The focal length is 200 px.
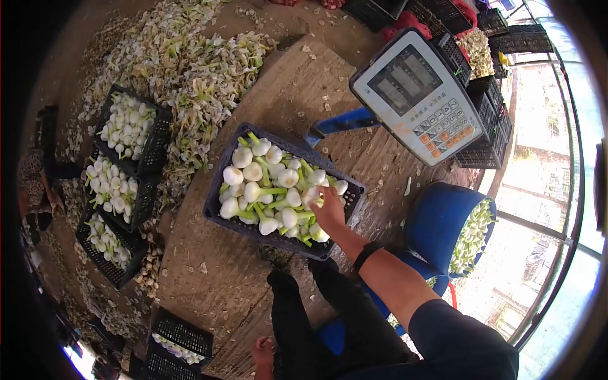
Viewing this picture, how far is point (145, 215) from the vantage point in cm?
76.6

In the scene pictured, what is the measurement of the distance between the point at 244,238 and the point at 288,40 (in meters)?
1.069

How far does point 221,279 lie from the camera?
2.937 ft

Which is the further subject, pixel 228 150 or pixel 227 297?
pixel 227 297

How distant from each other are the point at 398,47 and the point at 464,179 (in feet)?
6.220

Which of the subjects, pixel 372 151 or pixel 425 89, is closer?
pixel 425 89

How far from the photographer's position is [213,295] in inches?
35.28

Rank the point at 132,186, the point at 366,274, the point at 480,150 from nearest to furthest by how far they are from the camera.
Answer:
1. the point at 366,274
2. the point at 132,186
3. the point at 480,150

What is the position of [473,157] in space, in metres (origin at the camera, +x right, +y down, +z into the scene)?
(1.305, -0.242, 1.184)

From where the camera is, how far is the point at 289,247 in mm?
610

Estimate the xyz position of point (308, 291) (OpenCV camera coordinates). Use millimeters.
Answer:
(-31, 628, 1056)

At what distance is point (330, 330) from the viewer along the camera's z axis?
3.966ft

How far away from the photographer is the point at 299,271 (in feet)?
3.323

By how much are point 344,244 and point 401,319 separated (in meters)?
0.223

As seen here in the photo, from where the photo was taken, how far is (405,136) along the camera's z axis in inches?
12.44

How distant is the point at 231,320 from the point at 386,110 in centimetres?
135.7

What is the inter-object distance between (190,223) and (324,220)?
68.0 cm

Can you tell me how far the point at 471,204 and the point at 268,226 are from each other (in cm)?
100.7

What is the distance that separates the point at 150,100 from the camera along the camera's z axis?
2.267 ft

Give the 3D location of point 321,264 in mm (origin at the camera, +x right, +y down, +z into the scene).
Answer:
(41, 396, 947)

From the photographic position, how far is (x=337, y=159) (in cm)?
93.5

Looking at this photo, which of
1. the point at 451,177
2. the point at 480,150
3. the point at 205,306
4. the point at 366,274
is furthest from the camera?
the point at 451,177

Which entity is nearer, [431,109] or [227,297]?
[431,109]
